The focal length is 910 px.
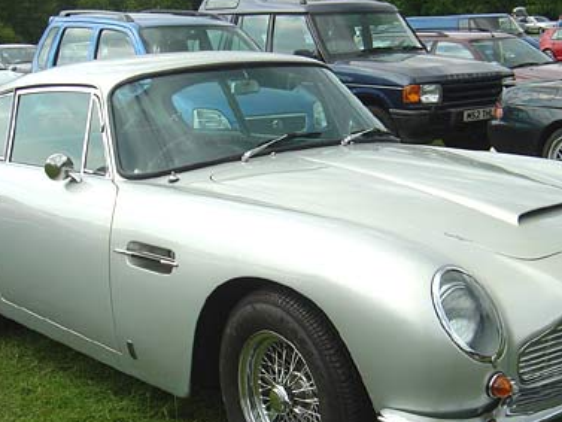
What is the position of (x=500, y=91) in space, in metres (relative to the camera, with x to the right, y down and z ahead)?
(2.49, -1.36, 10.31)

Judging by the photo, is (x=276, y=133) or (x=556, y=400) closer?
(x=556, y=400)

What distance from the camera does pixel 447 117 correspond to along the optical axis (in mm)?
9551

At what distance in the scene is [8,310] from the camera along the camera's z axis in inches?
178

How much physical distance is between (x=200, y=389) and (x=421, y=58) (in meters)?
7.25

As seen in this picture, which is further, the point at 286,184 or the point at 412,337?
the point at 286,184

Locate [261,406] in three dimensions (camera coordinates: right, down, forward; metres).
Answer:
(-0.07, 0.70, 3.25)

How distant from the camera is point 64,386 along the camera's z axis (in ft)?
14.1

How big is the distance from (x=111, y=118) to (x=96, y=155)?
18 cm

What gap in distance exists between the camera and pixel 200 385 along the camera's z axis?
344cm

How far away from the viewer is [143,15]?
909 centimetres

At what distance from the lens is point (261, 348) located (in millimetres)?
3154

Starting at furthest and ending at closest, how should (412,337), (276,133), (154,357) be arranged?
(276,133) → (154,357) → (412,337)

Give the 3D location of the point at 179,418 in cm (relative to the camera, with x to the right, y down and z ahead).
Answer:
(-43, 89, 387)

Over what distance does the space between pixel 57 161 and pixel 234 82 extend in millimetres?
882

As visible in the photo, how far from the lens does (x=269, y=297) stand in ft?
9.90

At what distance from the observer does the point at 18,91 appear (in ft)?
15.6

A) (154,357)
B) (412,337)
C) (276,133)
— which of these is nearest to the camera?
(412,337)

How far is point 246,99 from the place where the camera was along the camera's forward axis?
4.21 meters

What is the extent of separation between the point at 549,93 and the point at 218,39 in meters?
3.21

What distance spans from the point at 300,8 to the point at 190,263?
7427 millimetres

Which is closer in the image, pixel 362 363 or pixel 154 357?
pixel 362 363

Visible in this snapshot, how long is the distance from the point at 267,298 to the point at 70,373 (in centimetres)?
184
